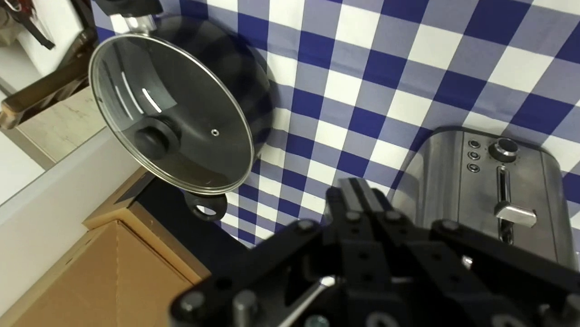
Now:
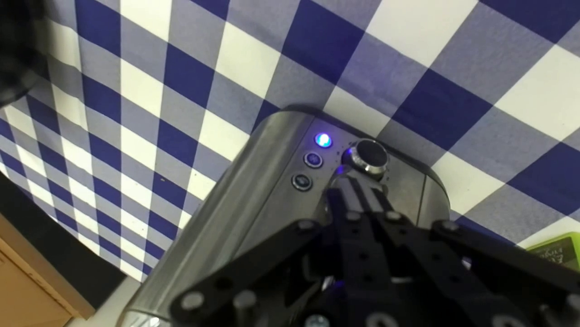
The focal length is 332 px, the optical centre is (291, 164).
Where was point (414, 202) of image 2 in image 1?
[538, 167]
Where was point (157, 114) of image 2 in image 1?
[340, 148]
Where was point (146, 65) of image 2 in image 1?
[337, 120]
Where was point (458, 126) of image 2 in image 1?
[554, 119]
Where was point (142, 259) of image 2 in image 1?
hidden
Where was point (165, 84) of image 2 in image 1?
[349, 129]
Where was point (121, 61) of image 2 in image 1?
[319, 121]
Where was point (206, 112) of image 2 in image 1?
[378, 141]
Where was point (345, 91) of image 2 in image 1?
[476, 113]
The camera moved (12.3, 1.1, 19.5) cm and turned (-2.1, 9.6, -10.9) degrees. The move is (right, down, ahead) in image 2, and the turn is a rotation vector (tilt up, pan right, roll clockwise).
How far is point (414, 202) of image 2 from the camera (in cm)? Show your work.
Match in image 1: (538, 167)
Lens distortion: small
With the camera's turn undone = (538, 167) rotated by (2.1, -9.6, 10.9) degrees = (457, 192)
Disparity in x = 457 − 414 = 43 px
Pixels from centre = 457 − 291 = 166 px
Depth = (focal length × move right − pixels from centre × move ahead) ÷ disparity = (332 × 12.3 − 166 × 19.5) ÷ 43 = (4083.6 − 3237) ÷ 43 = 846.6 ÷ 43 = 19.7 cm
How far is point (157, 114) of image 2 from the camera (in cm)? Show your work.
Match in image 1: (340, 148)
Lens distortion: small
With the camera's turn undone = (340, 148) rotated by (2.1, -9.6, 10.9) degrees = (288, 140)
Disparity in x = 288 − 157 = 131 px
Pixels from centre = 288 − 291 = -3 px
Depth = (focal length × move right − pixels from centre × move ahead) ÷ disparity = (332 × 12.3 − (-3) × 19.5) ÷ 131 = (4083.6 − (-58.5)) ÷ 131 = 4142.1 ÷ 131 = 31.6 cm
